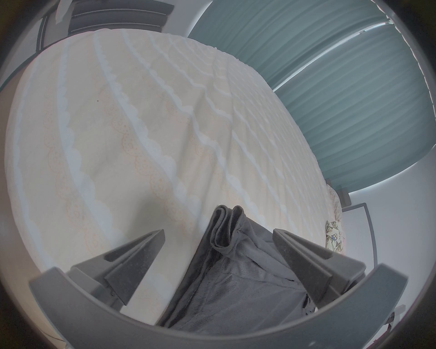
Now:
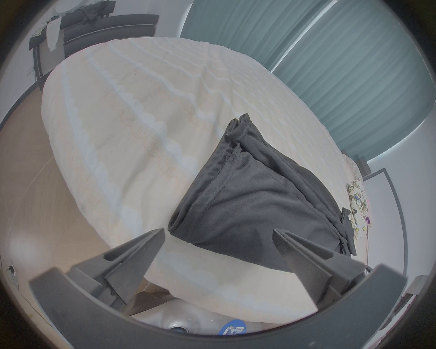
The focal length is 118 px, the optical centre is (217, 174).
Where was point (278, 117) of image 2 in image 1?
[276, 166]
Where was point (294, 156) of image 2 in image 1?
[282, 221]
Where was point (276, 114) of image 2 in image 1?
[275, 162]
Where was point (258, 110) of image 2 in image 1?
[256, 163]
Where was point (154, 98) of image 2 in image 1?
[112, 166]
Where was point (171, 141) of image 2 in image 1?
hidden
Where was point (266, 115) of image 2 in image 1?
[263, 169]
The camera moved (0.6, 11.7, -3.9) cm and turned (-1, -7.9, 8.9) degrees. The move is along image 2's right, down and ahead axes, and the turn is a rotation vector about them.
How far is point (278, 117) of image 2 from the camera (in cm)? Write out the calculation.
Match in image 1: (276, 166)
Lens distortion: too large to triangulate
Depth by eye ≈ 30.7 cm
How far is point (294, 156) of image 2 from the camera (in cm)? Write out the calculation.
Match in image 1: (282, 221)
Lens distortion: too large to triangulate
Depth by eye ≈ 24.7 cm
